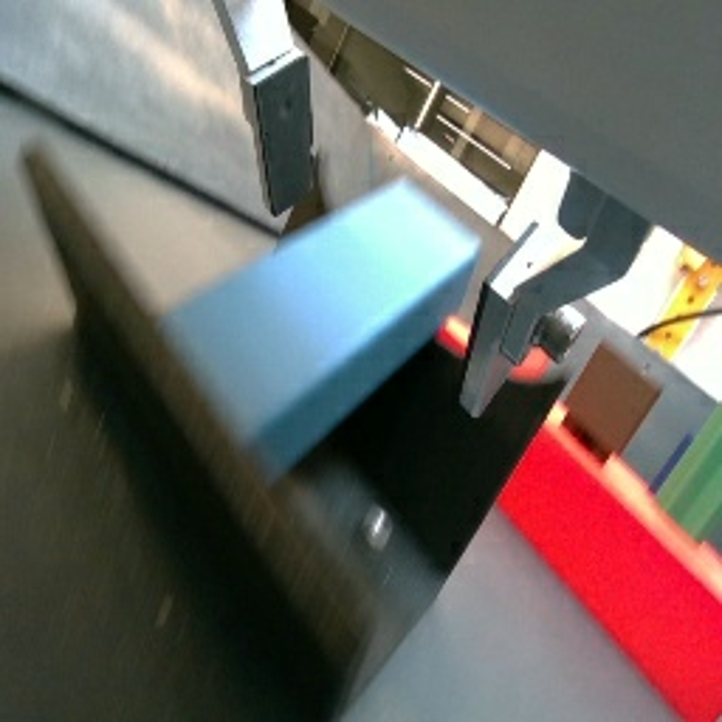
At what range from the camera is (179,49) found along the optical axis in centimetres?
34.9

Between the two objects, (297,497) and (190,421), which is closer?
(190,421)

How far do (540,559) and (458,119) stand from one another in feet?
7.62

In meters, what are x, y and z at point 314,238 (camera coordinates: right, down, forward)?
(-0.012, -0.029, 0.137)

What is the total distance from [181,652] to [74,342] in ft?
0.27

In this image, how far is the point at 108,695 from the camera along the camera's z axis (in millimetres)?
73

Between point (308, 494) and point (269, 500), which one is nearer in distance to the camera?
point (269, 500)

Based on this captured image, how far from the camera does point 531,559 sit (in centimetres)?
24.4

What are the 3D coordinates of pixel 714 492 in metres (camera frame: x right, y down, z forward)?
(0.245, 0.066, 0.294)

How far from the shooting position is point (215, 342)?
107 millimetres

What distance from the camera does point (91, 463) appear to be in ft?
0.34

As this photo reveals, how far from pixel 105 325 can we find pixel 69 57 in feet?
0.81

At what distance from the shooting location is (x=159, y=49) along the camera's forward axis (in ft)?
1.09

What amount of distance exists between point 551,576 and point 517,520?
0.100 feet

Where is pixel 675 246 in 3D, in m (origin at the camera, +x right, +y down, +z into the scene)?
(0.429, -0.114, 0.579)

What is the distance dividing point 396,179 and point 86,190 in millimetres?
501

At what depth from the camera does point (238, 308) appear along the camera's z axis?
0.12 m

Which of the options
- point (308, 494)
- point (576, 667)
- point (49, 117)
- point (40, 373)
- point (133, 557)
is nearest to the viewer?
point (133, 557)

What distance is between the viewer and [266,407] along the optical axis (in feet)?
0.33

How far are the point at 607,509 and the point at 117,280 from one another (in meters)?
0.25

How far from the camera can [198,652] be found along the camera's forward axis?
0.288 ft

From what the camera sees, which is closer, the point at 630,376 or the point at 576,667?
the point at 576,667

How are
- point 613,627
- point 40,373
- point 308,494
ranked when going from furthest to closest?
point 613,627 → point 308,494 → point 40,373
